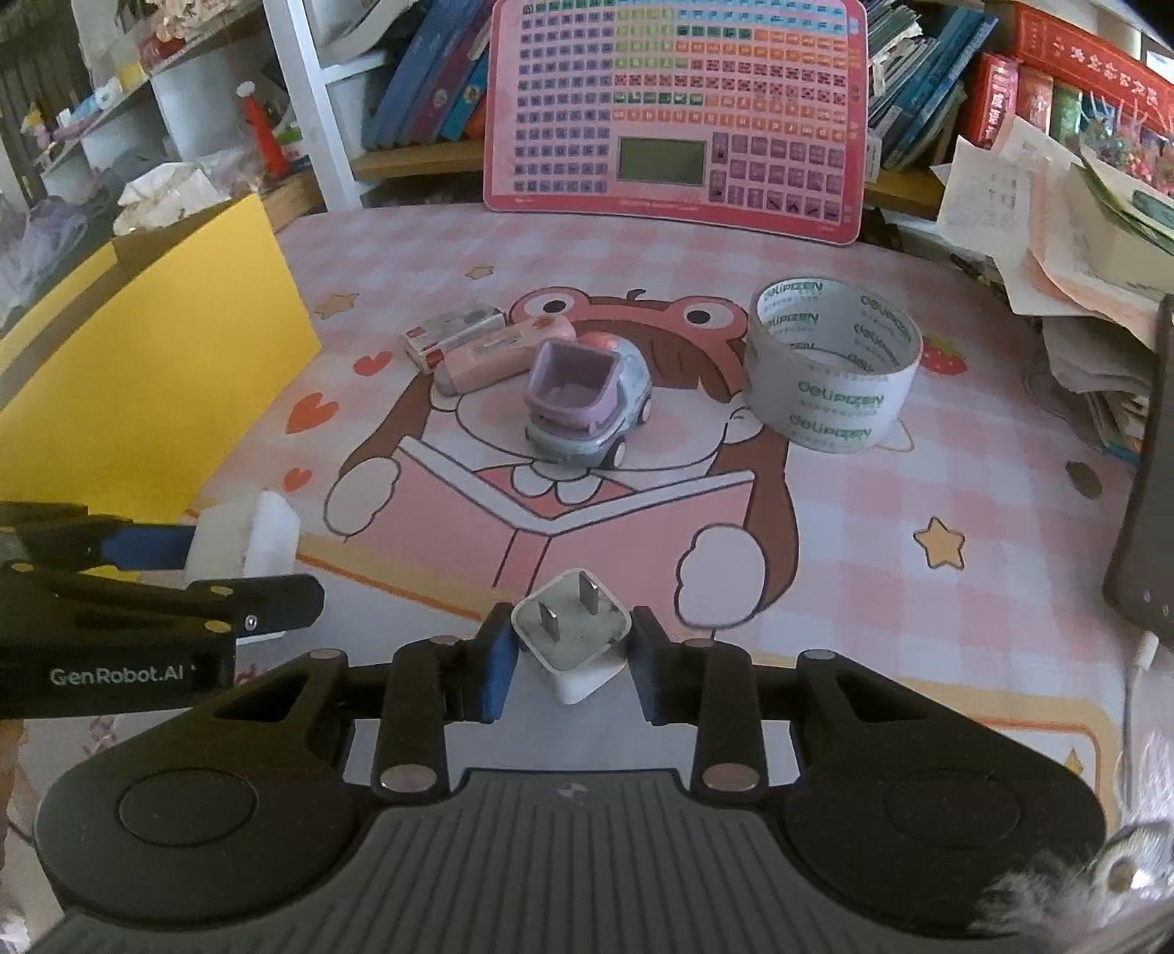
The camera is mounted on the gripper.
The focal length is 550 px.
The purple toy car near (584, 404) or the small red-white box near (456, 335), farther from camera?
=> small red-white box
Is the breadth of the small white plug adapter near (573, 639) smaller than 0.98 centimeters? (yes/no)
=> no
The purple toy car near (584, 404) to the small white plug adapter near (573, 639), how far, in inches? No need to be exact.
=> 4
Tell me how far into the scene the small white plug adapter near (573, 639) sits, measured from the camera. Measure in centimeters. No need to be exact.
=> 13
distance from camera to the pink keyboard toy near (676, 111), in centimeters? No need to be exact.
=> 34
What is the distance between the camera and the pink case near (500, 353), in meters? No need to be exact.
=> 0.27
